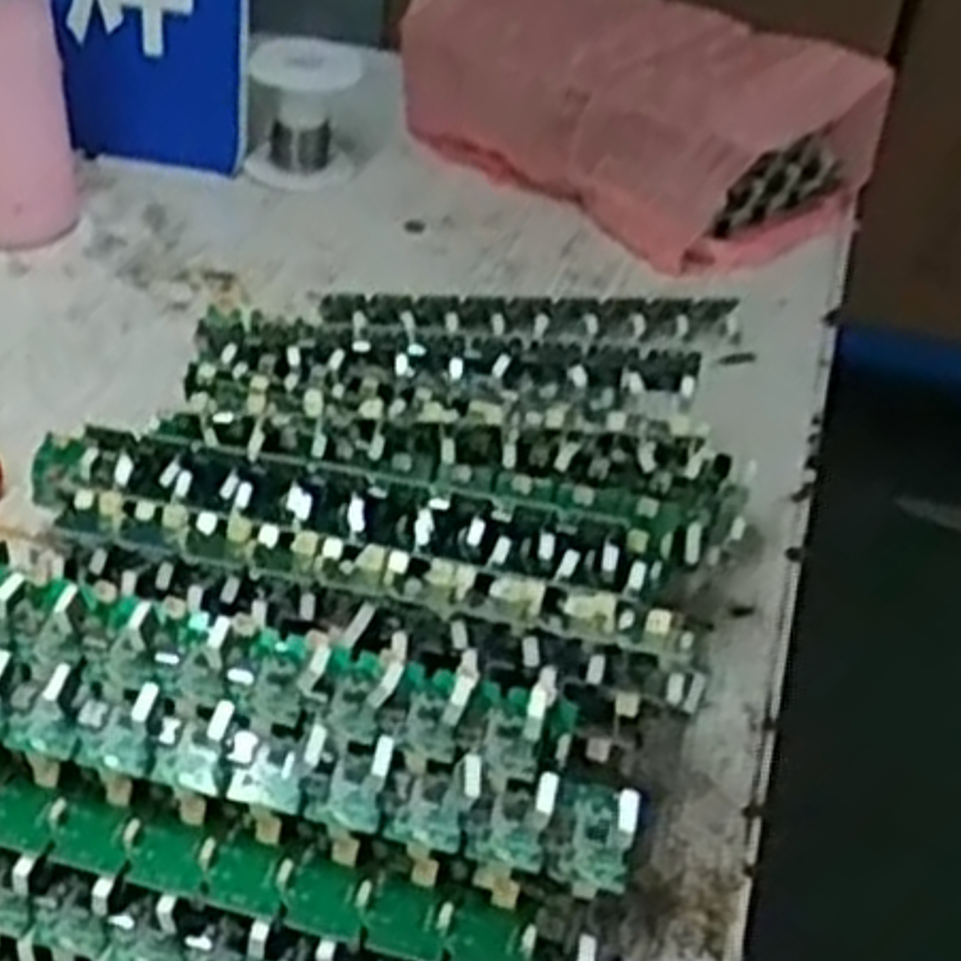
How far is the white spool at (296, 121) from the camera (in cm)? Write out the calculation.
Edge pixels: (297, 36), (297, 189)
Actual span ~ 8.6 cm
Apparent span = 189 - 36 = 153 px
Focal length ~ 1480 px
Depth = focal length * actual span / apparent span = 1480 * 8.6 / 153 = 83.2 cm
